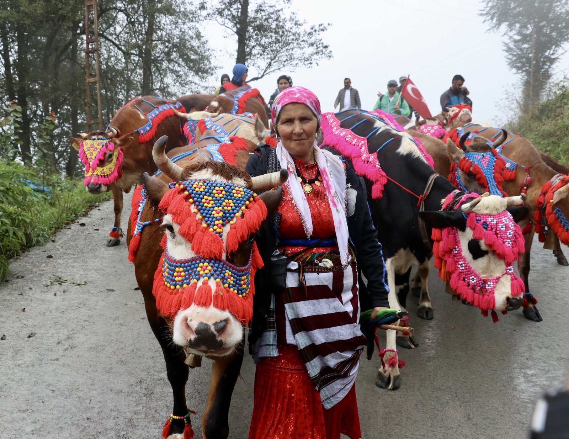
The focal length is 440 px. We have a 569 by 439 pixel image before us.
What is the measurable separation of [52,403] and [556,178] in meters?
5.50

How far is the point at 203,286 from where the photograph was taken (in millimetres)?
1883

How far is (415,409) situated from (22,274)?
4785 millimetres

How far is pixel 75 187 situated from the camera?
10.4 metres

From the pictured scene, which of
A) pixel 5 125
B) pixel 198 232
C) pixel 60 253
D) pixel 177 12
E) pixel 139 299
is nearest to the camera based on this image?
pixel 198 232

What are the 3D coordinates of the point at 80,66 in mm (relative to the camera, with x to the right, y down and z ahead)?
(-8794, -6601, 18797)

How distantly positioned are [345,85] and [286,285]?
1087 centimetres

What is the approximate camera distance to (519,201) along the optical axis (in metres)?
3.64

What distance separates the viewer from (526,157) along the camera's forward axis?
5645mm

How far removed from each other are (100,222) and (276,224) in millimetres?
6519

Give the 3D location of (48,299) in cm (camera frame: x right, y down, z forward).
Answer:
(-267, 90, 492)

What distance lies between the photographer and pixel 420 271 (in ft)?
17.4

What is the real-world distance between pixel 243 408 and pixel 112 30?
1860 cm

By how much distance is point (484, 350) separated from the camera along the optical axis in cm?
451

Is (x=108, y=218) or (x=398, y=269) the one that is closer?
(x=398, y=269)

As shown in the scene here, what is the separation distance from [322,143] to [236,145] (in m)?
1.22

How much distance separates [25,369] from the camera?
365 centimetres

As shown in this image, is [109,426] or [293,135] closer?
[293,135]

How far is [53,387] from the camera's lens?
3465 millimetres

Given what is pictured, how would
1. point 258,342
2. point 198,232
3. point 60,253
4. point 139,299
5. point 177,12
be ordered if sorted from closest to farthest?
point 198,232 < point 258,342 < point 139,299 < point 60,253 < point 177,12

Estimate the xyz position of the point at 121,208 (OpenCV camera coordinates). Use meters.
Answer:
(-2.65, -0.18, 7.10)

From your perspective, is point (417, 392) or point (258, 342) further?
point (417, 392)

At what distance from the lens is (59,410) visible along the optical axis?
10.5 ft
